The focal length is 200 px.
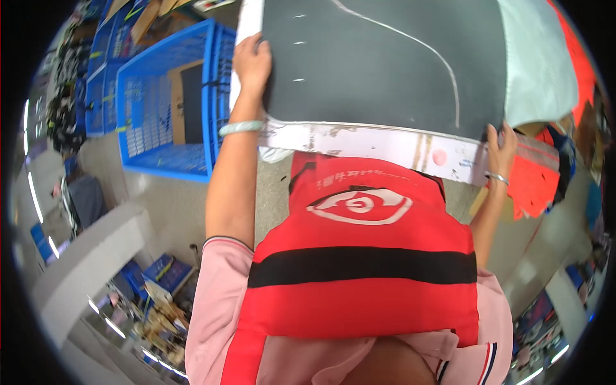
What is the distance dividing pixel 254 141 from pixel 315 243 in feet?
0.630

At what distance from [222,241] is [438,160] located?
0.410 metres

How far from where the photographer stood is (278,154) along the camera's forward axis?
91.9cm

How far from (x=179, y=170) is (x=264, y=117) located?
0.641 meters

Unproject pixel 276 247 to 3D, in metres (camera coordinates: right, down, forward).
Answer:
(-0.044, 0.063, 0.206)

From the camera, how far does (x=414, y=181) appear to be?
0.305 meters

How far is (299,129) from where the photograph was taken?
0.371 meters

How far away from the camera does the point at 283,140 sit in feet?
1.264

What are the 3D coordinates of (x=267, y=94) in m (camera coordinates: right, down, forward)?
(-0.096, -0.187, 0.345)

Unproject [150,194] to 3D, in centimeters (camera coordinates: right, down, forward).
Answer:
(-163.2, 4.8, 142.6)

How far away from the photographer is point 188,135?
1071mm

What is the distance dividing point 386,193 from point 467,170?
0.863 feet

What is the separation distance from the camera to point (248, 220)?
290mm

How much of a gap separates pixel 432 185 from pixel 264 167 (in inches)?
40.54

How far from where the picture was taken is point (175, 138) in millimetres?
1084

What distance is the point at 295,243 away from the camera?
19.7cm

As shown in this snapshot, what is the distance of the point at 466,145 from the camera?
315mm
